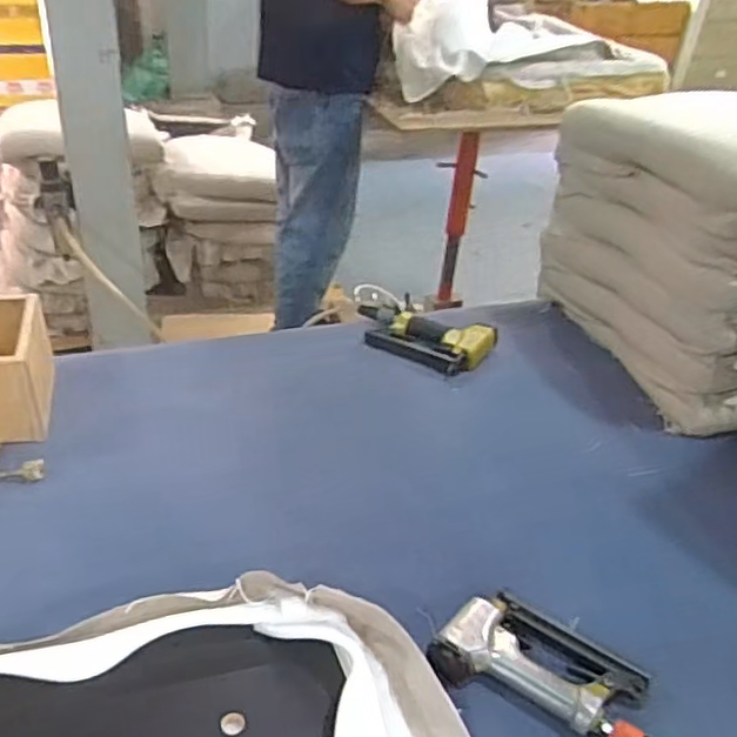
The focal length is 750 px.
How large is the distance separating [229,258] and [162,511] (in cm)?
166.3

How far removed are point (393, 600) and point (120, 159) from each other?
3.728 feet

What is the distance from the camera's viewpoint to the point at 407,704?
2.290 feet

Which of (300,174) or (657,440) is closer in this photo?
(657,440)

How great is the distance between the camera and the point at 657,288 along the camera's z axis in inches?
46.62

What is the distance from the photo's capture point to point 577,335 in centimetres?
140.3

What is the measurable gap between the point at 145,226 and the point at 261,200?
380 mm

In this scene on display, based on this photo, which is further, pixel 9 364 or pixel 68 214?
pixel 68 214

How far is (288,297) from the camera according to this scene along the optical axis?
73.44 inches

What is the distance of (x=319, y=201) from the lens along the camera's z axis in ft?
5.76

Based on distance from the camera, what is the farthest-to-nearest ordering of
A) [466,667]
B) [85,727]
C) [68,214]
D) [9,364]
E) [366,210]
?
[366,210], [68,214], [9,364], [466,667], [85,727]

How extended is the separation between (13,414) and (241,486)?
0.32 m

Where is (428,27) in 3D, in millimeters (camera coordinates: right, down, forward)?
(121, -707, 1667)

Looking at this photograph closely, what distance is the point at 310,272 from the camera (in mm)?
1814

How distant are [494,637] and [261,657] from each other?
0.25 meters

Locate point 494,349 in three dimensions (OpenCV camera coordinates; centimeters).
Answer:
(21.4, -2.8, 131.8)

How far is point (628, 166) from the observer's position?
1199 mm

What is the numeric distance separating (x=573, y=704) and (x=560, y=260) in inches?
35.10

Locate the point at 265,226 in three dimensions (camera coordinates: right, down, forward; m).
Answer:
(-0.336, -0.446, 2.441)

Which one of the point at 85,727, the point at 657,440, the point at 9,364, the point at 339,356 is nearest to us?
the point at 85,727

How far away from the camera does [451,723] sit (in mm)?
690

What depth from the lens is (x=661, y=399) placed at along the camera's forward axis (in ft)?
3.90

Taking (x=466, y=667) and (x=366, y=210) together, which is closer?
(x=466, y=667)
